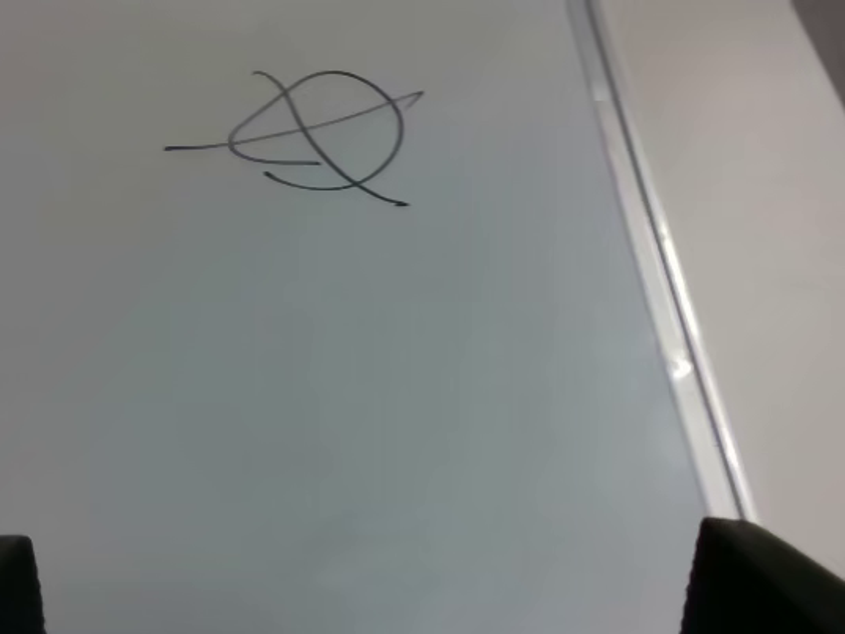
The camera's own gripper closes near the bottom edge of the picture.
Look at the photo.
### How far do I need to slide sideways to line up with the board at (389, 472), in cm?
right: 1.8 cm

